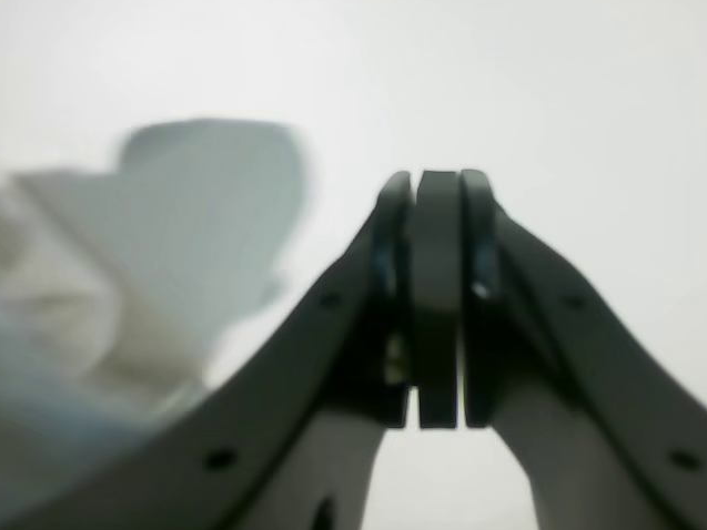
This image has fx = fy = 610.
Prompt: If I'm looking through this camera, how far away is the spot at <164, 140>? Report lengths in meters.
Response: 0.120 meters

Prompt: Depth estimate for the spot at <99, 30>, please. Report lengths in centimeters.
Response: 10.9 centimeters

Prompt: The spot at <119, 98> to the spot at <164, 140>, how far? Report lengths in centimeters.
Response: 1.0 centimeters

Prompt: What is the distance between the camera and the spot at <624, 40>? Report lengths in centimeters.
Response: 16.9 centimeters

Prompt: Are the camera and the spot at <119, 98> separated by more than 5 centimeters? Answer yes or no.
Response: Yes

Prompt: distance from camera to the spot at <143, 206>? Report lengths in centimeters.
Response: 12.3 centimeters

